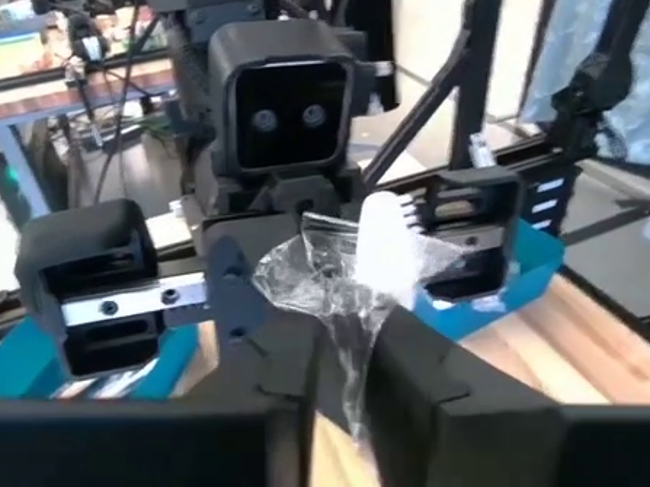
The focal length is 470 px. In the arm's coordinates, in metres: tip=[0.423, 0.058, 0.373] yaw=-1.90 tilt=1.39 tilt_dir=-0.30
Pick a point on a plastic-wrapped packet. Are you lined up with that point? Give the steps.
Plastic-wrapped packet: pixel (383, 268)
Spot straight below the gripper: (348, 408)
Gap right in the picture: about 0.012 m
Gap up in the picture: about -0.001 m
Picture right, in the arm's axes = (cos(yaw), sin(yaw)) = (cos(-1.90), sin(-1.90)) = (-0.323, -0.946)
Picture up, in the arm's axes = (-sin(yaw), cos(yaw)) = (0.946, -0.323)
Move = gap right * picture right + gap up * picture up = 0.012 * (-0.323, -0.946) + (-0.001) * (0.946, -0.323) = (-0.005, -0.011) m
Goal = tip + move = (0.423, 0.058) + (-0.005, -0.011) = (0.418, 0.047) m
Distance to move = sqrt((-0.005)^2 + (-0.011)^2) = 0.012 m
Lined up (within 0.02 m)? 0.012 < 0.02, so yes
